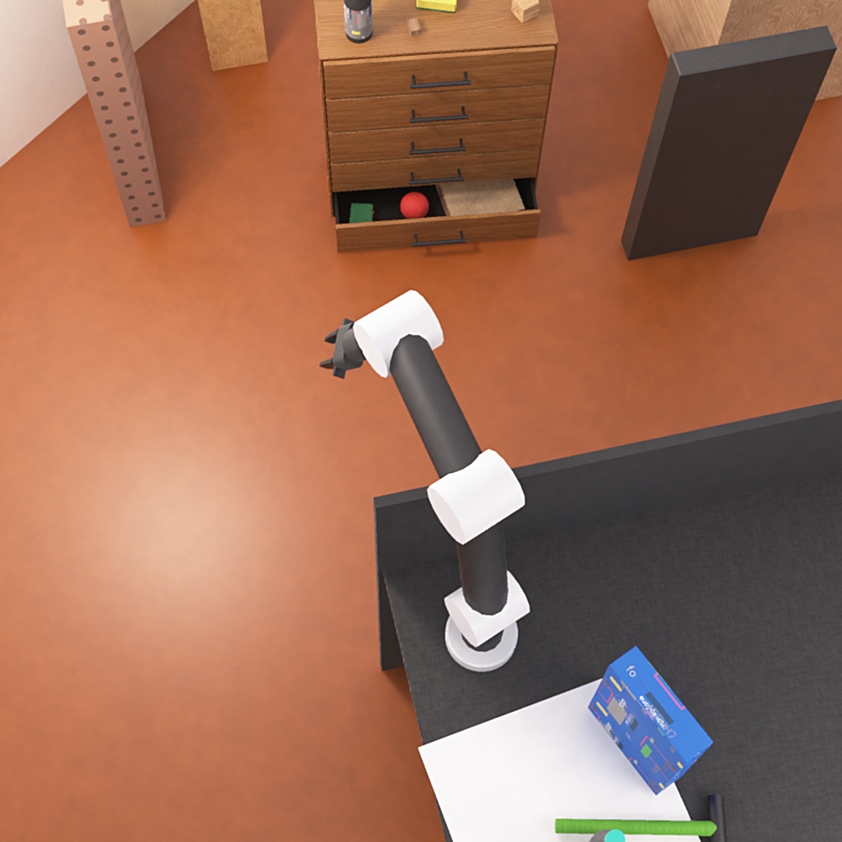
(1) distance from camera to the box at pixel (647, 721)?
(a) 406 centimetres
(b) 221 centimetres
(c) 65 centimetres
(d) 120 centimetres
Solution: b
(2) Estimate the distance from the camera to the surface at (598, 703).
(a) 240 centimetres
(b) 135 centimetres
(c) 755 centimetres
(d) 425 centimetres
Solution: a
(3) How far is the box at pixel (647, 721) located from the hammer at pixel (654, 826)?
(a) 7 centimetres
(b) 27 centimetres
(c) 14 centimetres
Solution: b
(4) Give the depth of the surface at (635, 748) relative to the camera.
(a) 152 centimetres
(b) 235 centimetres
Solution: b
